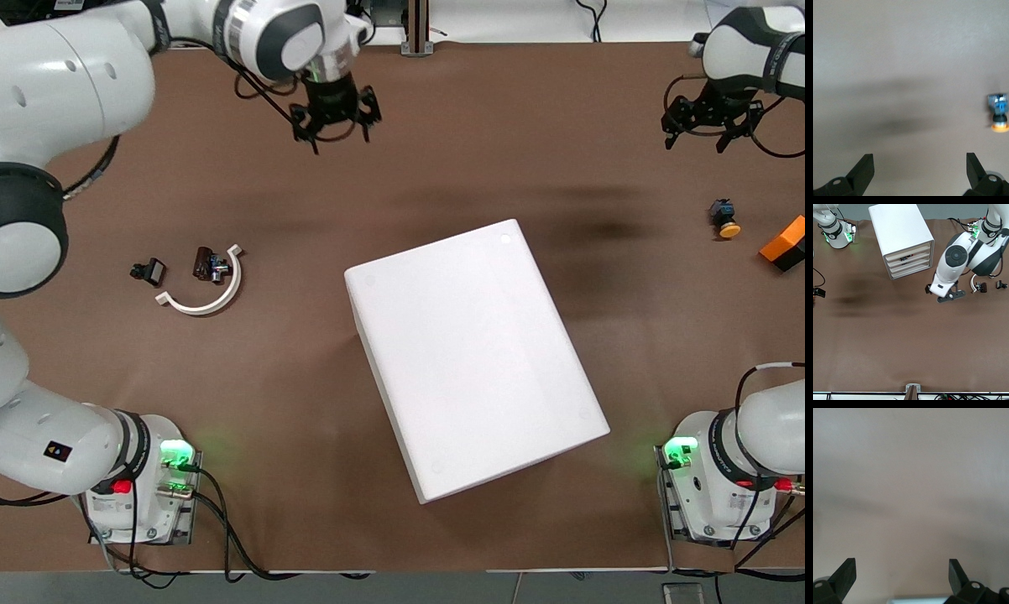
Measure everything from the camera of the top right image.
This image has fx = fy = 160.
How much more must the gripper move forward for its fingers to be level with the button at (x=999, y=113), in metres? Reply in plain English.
The gripper's remaining advance to be level with the button at (x=999, y=113) is 0.162m.
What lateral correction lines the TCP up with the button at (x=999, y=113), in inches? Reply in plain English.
To line the gripper up with the button at (x=999, y=113), it needs to move 6.1in right.
